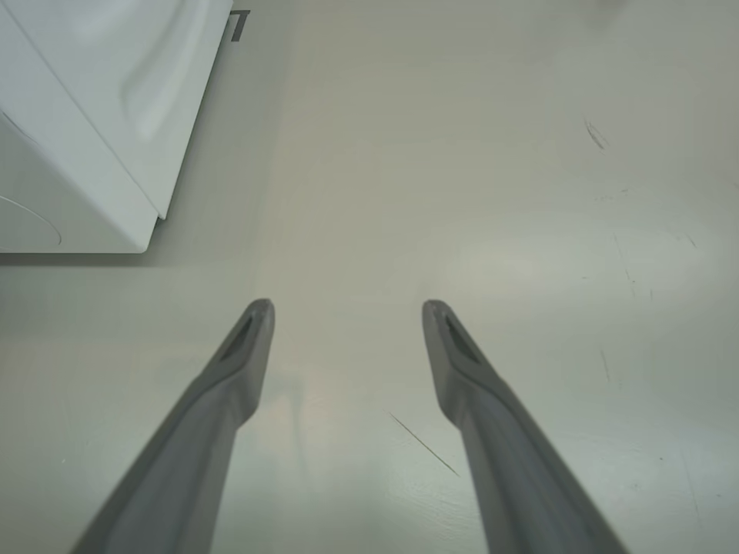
How far from the camera would you say the point at (571,136) is, in metres? Reply in plain English. -> The point at (571,136) appears at a camera distance of 0.472 m.
Is the point at (421,132) located more distant from the camera compared to the point at (336,48)? -> No
From this vantage point, how far off is the point at (252,253), in metres? Reply in plain English. -> The point at (252,253) appears at a camera distance of 0.390 m.
Please compute the straight-line distance between the point at (373,245) and the point at (336,48). (in metres) Reply in plain English. -> A string stretched from the point at (373,245) to the point at (336,48) would measure 0.355 m.
